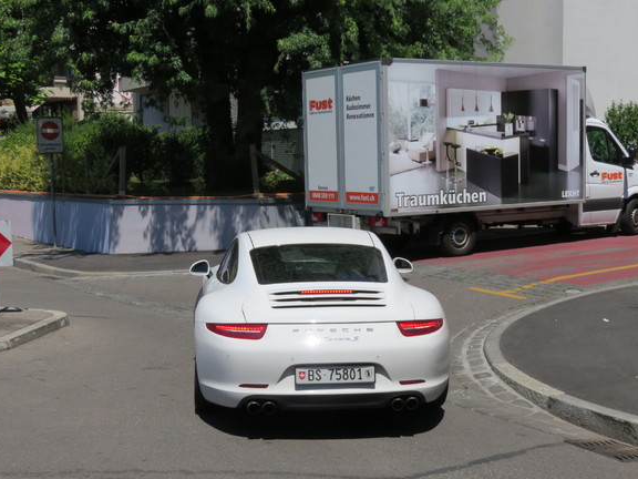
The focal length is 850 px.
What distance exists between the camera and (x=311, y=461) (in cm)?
541

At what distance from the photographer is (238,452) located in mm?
5591

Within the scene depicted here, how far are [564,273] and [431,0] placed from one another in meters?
7.28

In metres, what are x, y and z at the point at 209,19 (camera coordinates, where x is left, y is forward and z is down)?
(2.19, 17.05, -4.40)

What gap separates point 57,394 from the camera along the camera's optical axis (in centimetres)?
715

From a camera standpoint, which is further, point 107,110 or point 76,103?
point 76,103

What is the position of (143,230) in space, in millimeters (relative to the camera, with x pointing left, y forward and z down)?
(3814, 18489, -205)

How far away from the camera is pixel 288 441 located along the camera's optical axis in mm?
5844

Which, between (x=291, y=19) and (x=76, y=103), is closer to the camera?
(x=291, y=19)

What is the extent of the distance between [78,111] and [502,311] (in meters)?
41.1

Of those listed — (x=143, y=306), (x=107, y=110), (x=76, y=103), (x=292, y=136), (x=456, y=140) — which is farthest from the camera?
(x=76, y=103)

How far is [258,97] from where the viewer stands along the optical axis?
18.2 m

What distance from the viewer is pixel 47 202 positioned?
70.6ft

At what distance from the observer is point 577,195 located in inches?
683

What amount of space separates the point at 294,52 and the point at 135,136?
6.19 metres

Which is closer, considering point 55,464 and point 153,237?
point 55,464

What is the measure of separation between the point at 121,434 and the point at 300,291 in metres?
1.61

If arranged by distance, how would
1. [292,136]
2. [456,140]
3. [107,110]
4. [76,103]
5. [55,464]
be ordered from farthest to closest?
[76,103]
[292,136]
[107,110]
[456,140]
[55,464]

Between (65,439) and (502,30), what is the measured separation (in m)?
19.5

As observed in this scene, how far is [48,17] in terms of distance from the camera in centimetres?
1730

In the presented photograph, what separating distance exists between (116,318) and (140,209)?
7.54 metres

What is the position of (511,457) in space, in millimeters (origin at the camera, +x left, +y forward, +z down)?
(-1263, 5588, 1430)

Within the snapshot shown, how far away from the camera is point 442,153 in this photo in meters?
15.2
